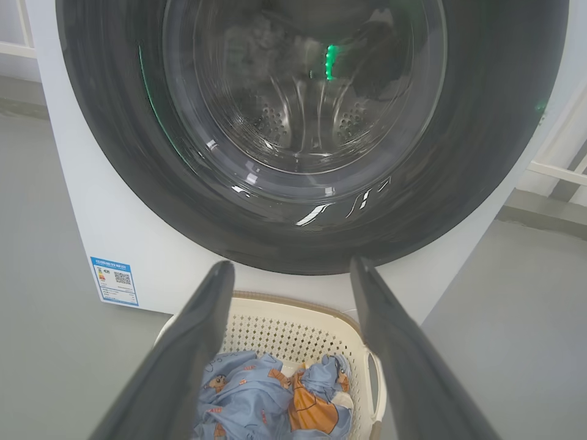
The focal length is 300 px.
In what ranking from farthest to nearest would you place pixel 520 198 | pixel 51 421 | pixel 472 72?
pixel 520 198
pixel 51 421
pixel 472 72

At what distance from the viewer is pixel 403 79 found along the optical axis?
33.3 cm

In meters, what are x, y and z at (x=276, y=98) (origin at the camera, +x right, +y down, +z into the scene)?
(-0.020, -0.150, 0.378)

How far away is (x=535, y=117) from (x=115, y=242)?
0.55 meters

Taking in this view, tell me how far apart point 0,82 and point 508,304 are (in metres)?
1.95

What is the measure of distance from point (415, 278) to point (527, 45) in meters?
0.32

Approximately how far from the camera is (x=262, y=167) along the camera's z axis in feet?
1.36

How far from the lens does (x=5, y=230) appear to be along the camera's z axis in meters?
0.67

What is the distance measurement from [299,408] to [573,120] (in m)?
1.47

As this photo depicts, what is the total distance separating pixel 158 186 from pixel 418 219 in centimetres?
31.6

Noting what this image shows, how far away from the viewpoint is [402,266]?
1.474 ft

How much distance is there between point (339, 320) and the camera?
477 millimetres

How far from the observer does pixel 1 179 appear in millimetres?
817

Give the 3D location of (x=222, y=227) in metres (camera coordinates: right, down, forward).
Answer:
(-0.091, 0.010, 0.391)

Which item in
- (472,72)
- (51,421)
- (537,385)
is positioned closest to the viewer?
(472,72)

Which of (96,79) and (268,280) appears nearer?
(96,79)

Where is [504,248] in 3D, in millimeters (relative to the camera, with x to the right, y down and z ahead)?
(760, 103, 1046)

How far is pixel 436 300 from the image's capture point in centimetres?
48.3

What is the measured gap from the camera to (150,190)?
0.37 m

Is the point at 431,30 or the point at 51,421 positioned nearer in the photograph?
the point at 431,30

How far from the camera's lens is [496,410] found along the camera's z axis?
0.52m

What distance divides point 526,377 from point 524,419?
0.11 meters

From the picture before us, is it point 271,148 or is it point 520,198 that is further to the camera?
point 520,198
